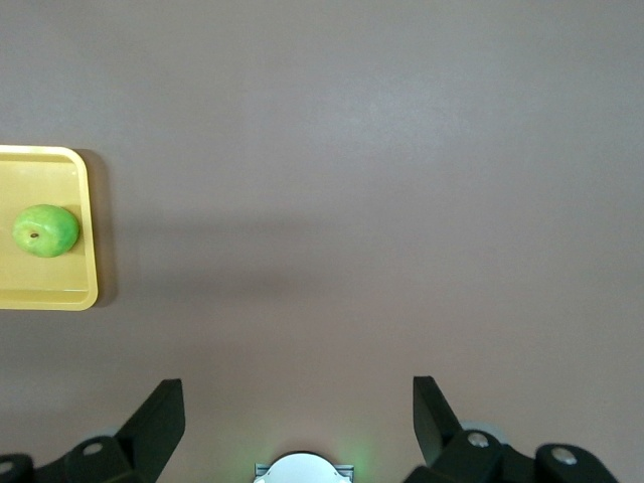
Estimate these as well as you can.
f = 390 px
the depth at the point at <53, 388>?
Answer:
Approx. 27.8 inches.
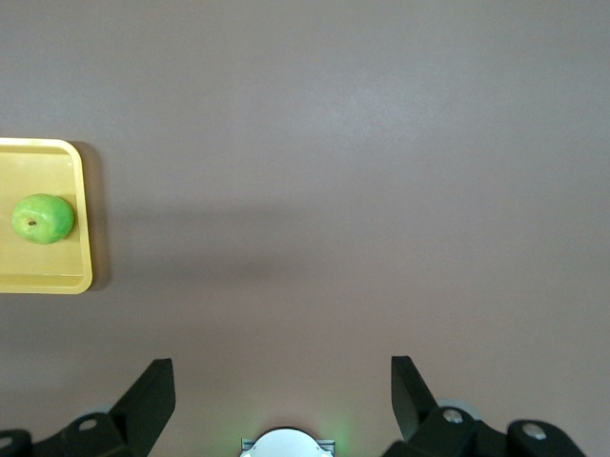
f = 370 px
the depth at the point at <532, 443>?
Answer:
Approx. 3.6 inches.
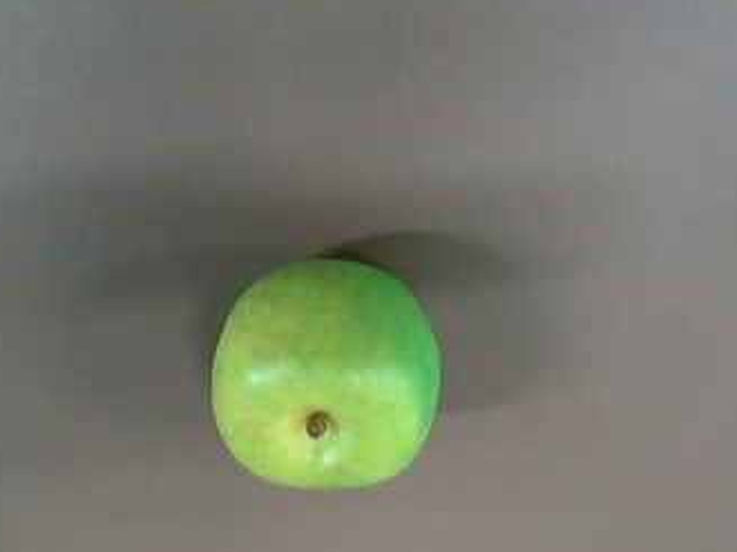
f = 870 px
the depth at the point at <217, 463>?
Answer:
Approx. 15.3 inches.
